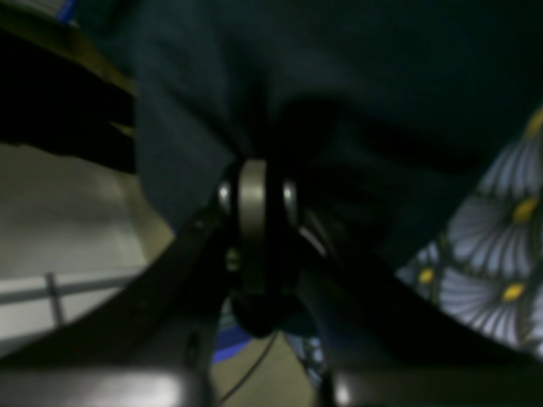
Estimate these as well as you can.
I'm wondering how far the spot at pixel column 539, row 60 is from the spot at pixel column 66, row 382. (Unit: cm) Answer in a sentence. The distance from the spot at pixel column 66, row 382 to the spot at pixel column 539, row 60 is 14.8 cm.
I'm wondering how far the spot at pixel column 355, row 303 is from the spot at pixel column 52, row 280. (Unit: cm) Answer in a sentence. The distance from the spot at pixel column 52, row 280 to the spot at pixel column 355, row 303 is 22.3 cm.
I'm wondering how far the spot at pixel column 512, row 272 is from the spot at pixel column 13, row 185. (Unit: cm) Answer in a sentence. The distance from the spot at pixel column 13, row 185 to the spot at pixel column 512, row 272 is 169.2 cm.
If I'm looking through this camera, how far away is the spot at pixel column 512, row 272? (Unit: cm) Answer in a sentence. The camera's distance to the spot at pixel column 512, row 272 comes out to 10.9 cm.
Find the depth of the spot at pixel column 52, row 280. (Unit: cm) Answer in a sentence. Looking through the camera, the spot at pixel column 52, row 280 is about 20.8 cm away.
